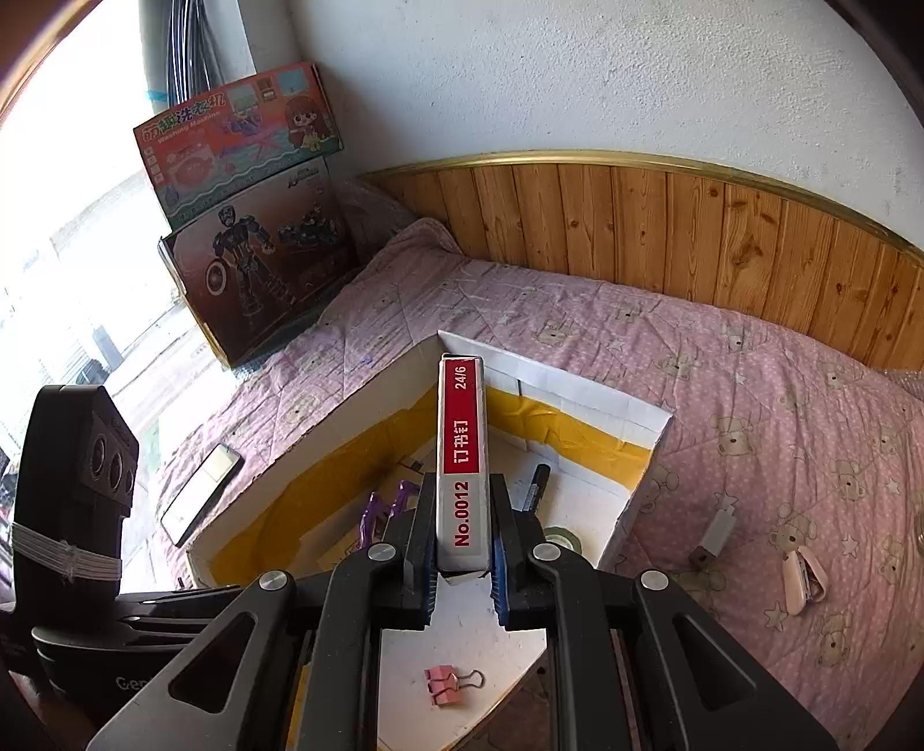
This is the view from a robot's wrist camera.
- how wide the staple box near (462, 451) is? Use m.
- 0.014 m
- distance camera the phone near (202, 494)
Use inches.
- 15.6 in
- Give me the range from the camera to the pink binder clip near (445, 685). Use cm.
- 19.0 cm
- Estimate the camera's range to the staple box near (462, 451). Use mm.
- 103 mm
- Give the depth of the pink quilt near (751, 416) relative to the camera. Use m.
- 0.305 m
